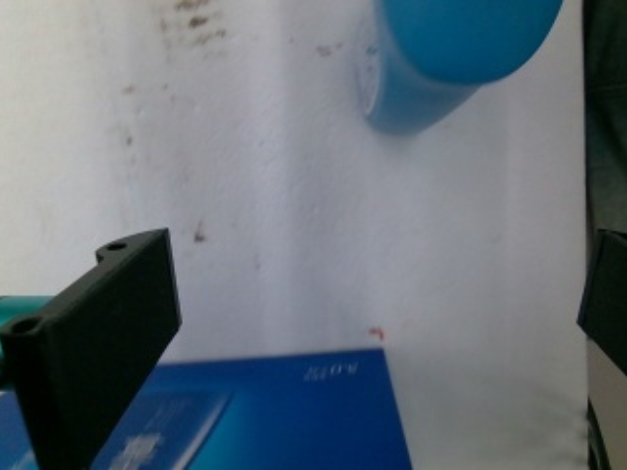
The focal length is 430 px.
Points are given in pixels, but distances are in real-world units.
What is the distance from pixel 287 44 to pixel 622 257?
236 mm

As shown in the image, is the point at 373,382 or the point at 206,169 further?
the point at 206,169

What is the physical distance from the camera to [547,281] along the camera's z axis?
0.921 ft

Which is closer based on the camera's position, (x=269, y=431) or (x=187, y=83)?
(x=269, y=431)

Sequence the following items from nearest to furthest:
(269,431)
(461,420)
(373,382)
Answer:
(269,431) < (373,382) < (461,420)

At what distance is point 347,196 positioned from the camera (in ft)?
0.915

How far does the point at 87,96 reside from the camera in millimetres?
278

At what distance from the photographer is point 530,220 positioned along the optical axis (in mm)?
276

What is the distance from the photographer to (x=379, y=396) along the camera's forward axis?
0.228 meters

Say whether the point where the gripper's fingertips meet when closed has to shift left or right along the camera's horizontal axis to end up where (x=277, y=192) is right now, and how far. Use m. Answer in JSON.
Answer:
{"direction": "left", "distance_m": 0.040}

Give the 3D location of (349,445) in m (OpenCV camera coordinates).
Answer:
(0.016, 0.095, 0.189)

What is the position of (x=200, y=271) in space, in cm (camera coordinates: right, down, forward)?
(-7.5, 2.4, 29.1)

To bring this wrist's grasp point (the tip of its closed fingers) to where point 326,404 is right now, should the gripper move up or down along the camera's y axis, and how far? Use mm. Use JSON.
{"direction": "down", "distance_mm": 88}

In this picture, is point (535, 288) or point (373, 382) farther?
point (535, 288)

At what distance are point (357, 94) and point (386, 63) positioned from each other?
0.135m

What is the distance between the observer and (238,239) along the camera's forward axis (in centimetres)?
28.6

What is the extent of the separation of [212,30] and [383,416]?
0.805ft

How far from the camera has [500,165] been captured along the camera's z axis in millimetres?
271

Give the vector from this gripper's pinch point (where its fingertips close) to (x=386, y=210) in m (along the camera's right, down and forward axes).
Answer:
(0.032, -0.018, 0.168)

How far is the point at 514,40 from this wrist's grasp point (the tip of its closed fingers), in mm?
65

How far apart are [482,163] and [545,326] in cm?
12.2

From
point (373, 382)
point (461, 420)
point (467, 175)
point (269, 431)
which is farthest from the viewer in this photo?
point (461, 420)

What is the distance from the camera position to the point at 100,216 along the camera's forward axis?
28.9 cm

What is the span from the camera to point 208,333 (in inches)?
11.66

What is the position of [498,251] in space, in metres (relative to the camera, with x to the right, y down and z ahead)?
(0.125, 0.011, 0.279)

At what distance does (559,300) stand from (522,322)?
2.9 cm

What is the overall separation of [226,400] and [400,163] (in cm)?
17.7
